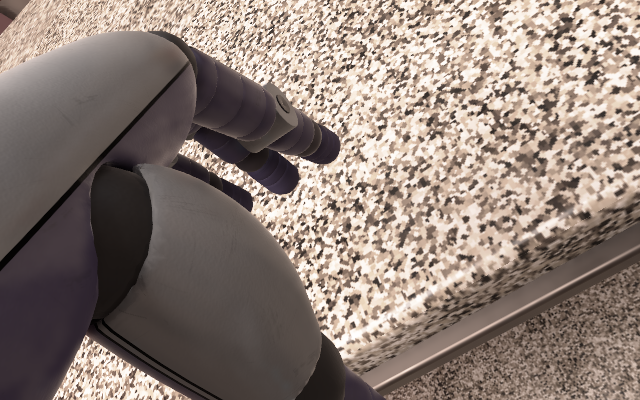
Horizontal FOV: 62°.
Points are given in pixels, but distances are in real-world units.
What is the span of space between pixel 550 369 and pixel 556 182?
805 mm

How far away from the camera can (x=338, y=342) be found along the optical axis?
0.351 metres

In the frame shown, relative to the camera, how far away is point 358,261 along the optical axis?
1.198ft

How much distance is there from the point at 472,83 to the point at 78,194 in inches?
13.06

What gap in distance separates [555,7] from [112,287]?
13.99 inches

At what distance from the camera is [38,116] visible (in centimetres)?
7.7

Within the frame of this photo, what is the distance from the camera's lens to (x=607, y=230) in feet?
1.019

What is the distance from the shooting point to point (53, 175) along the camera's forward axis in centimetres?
7.1

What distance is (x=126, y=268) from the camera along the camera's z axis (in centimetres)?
7.8

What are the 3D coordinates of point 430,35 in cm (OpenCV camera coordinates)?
(8.3, -12.4, 40.4)

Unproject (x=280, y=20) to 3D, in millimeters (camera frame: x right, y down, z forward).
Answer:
(-39, -177, 528)

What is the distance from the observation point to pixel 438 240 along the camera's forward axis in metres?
0.335

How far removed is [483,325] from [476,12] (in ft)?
0.723

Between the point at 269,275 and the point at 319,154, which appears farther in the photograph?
the point at 319,154

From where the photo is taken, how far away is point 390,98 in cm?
40.4

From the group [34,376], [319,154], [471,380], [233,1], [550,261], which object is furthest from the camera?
[471,380]

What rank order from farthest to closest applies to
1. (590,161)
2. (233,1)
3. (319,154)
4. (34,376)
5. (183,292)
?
(233,1), (590,161), (319,154), (183,292), (34,376)

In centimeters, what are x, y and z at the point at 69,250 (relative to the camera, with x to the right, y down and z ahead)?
(-3.2, 0.6, 6.8)

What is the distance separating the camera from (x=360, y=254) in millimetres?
366

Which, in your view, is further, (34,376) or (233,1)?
(233,1)

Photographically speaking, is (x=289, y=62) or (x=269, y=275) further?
(x=289, y=62)

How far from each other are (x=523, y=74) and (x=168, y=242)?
12.51 inches

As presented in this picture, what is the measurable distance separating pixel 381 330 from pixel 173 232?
0.909 ft
